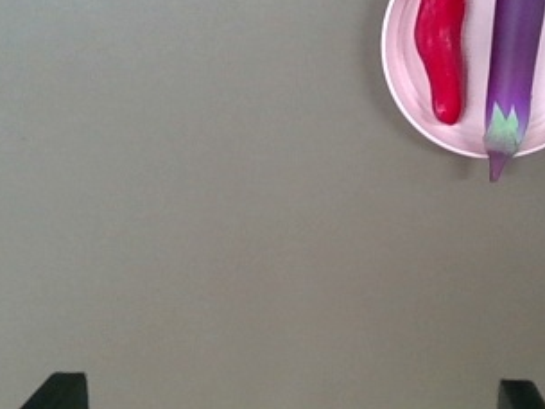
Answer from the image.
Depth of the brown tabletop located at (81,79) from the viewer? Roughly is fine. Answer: Measured from the camera, the brown tabletop located at (81,79) is 25 in away.
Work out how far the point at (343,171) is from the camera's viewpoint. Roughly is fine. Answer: The camera sees the point at (343,171) at a depth of 25 in.
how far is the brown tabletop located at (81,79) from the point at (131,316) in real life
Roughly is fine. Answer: As the crow flies, the point at (131,316) to the brown tabletop located at (81,79) is 9 in.
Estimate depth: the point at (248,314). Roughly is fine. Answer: The estimated depth of the point at (248,314) from the camera is 27 in.
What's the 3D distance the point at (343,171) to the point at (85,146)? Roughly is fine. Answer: The vector from the point at (343,171) to the point at (85,146) has a length of 9 in.
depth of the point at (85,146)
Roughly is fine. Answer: The camera sees the point at (85,146) at a depth of 26 in.
